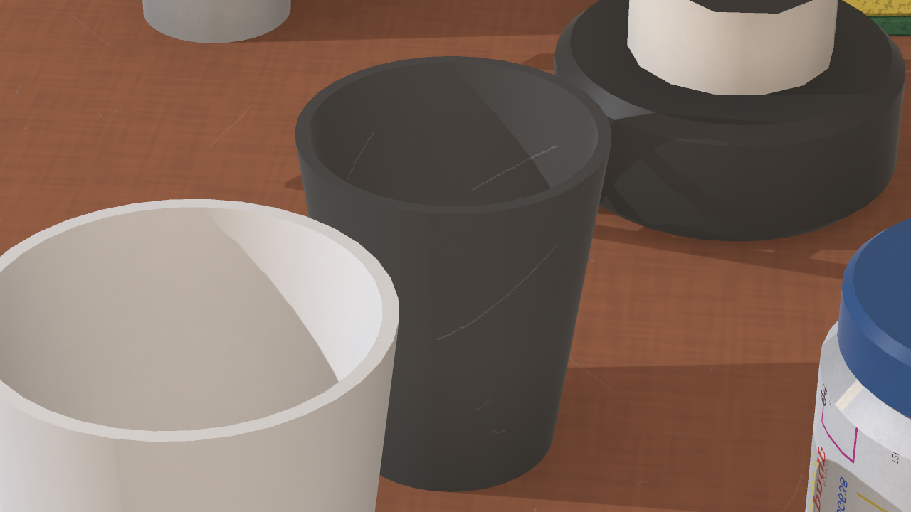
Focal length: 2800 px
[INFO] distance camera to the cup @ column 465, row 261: 59.6 centimeters
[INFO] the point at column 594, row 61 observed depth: 74.1 centimeters
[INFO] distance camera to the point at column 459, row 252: 59.4 centimeters
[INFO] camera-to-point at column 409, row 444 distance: 63.2 centimeters
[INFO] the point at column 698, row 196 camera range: 72.2 centimeters
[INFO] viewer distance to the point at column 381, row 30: 83.0 centimeters
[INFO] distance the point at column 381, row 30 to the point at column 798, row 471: 24.0 centimeters
